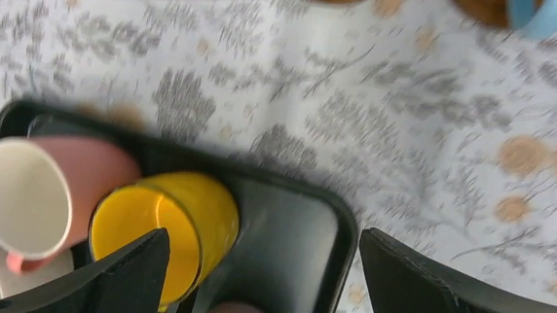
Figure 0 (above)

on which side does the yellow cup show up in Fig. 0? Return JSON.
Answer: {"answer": "left"}
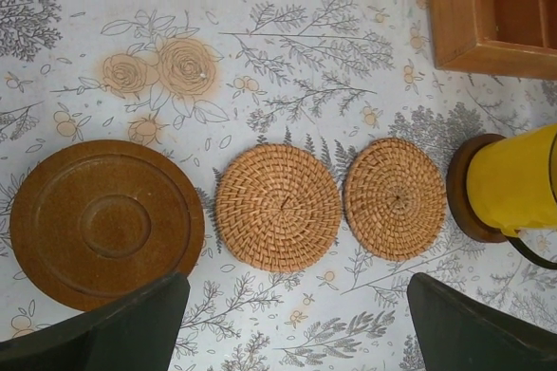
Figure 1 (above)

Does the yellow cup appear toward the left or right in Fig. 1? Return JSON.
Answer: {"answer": "right"}
